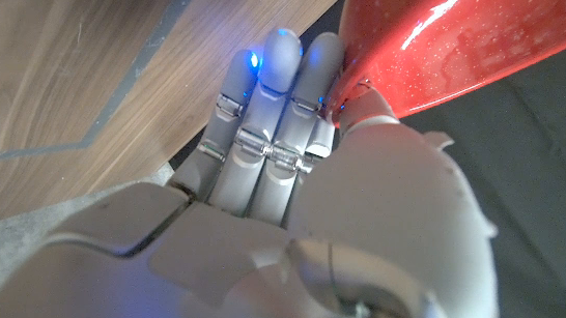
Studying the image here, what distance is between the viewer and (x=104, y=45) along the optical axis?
22.2 cm

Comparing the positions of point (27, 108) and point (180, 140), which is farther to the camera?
point (180, 140)

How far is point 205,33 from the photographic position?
11.40 inches

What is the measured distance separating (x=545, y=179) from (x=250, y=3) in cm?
47.4

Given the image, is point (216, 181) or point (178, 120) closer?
point (216, 181)

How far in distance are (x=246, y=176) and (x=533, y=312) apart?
1.843 feet

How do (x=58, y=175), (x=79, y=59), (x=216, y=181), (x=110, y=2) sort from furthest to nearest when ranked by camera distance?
(x=58, y=175), (x=79, y=59), (x=110, y=2), (x=216, y=181)

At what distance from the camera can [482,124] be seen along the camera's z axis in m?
0.361

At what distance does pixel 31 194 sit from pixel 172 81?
0.305 m

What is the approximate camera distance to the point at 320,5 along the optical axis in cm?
39.0

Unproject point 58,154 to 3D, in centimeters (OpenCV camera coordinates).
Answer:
(-32.2, -0.5, 32.4)

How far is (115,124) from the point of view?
34.3 centimetres

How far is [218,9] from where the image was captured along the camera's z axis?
0.269 m

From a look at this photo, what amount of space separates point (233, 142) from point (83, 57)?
0.719ft

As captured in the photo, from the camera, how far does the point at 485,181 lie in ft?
1.224

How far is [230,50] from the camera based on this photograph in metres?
0.351

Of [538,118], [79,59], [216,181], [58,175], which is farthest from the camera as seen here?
[58,175]

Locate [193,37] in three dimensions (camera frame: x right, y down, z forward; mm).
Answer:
(-109, -136, 283)

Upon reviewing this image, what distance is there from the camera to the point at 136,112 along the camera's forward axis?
0.346 meters

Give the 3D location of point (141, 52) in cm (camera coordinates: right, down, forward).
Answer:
(-15.7, -10.9, 25.6)

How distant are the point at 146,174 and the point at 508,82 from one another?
0.762 m

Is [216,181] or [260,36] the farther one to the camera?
[260,36]

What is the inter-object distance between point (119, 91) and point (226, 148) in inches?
10.43
